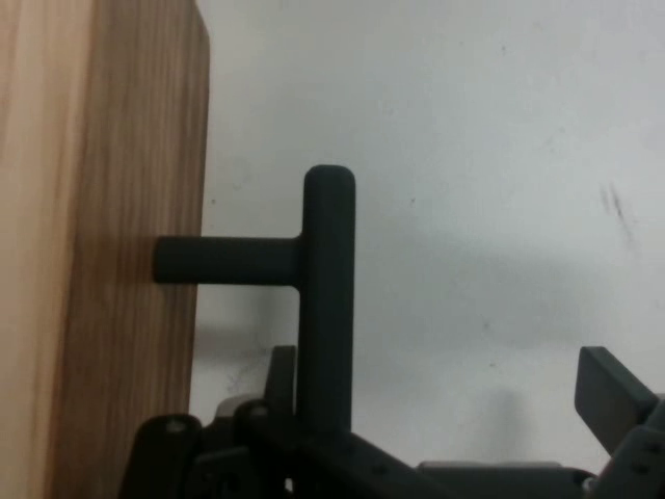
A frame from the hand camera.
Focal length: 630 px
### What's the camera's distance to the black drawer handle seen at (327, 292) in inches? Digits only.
5.5

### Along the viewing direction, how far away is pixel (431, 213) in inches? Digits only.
9.6

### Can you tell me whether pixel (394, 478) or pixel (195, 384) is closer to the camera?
pixel (394, 478)

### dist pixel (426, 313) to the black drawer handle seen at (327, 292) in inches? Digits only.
4.1

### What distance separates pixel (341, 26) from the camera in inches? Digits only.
10.2

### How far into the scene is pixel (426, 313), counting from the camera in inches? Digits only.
9.4

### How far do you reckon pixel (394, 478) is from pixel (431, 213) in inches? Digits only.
6.2

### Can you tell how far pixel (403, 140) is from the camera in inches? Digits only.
9.8

